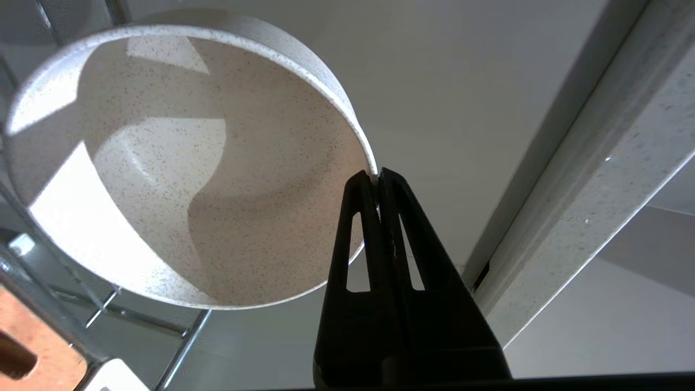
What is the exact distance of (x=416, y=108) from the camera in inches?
9.20

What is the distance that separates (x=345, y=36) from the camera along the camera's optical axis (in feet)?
0.703

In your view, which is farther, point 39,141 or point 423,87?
point 423,87

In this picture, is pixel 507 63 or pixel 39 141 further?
pixel 507 63

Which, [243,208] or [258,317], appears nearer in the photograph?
[243,208]

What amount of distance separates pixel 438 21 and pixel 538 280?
22.7 centimetres

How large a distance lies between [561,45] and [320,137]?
0.145m

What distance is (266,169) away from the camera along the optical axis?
0.168 meters

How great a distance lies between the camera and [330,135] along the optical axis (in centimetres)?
15.0

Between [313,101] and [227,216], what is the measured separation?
0.072 m

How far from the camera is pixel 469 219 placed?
0.288 meters

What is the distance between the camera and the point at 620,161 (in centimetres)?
21.0

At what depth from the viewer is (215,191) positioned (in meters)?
0.171

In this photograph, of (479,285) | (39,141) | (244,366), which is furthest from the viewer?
(244,366)

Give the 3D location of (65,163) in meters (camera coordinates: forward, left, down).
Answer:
(0.129, 0.105, -0.015)

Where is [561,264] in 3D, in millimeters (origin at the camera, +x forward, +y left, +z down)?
(276, -172, 48)

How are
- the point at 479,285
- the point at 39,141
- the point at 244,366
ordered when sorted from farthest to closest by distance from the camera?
the point at 244,366 → the point at 479,285 → the point at 39,141

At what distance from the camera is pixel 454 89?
0.716 ft

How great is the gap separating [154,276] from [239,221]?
4.4cm

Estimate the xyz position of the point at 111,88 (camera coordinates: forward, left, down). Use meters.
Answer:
(0.128, 0.087, -0.043)

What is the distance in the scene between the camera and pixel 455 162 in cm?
25.5

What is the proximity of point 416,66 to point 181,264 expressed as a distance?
0.570 feet

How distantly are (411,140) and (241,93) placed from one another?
0.139m
